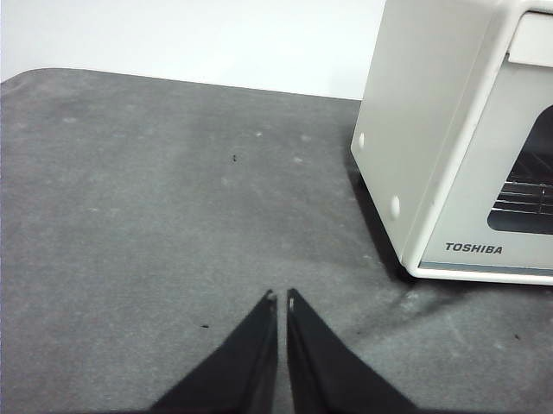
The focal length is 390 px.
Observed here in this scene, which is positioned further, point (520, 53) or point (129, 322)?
point (129, 322)

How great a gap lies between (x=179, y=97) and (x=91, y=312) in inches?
17.13

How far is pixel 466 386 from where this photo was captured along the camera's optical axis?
0.785 feet

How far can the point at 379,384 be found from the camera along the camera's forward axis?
0.072 metres

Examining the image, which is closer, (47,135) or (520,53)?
(520,53)

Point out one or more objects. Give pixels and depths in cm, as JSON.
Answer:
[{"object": "oven", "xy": [448, 154], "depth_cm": 23.4}, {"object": "bare grey bench", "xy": [156, 216], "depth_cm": 34.7}]

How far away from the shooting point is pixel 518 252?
0.281m

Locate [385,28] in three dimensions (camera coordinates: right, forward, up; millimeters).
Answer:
(92, 353, 161)

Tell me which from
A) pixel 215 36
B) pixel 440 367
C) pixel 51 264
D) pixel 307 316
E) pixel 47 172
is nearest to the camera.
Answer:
pixel 307 316

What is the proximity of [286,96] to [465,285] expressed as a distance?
47.1cm

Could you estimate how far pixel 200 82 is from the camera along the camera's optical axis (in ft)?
2.244

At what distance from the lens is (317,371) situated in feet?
0.247

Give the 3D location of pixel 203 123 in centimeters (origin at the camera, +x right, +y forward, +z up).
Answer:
(-10.9, 53.7, 11.5)

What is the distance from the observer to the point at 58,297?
259 millimetres

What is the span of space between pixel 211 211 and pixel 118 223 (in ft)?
0.259

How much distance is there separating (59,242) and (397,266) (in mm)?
270

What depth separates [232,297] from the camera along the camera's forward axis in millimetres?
277

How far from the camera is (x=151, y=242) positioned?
0.315 m
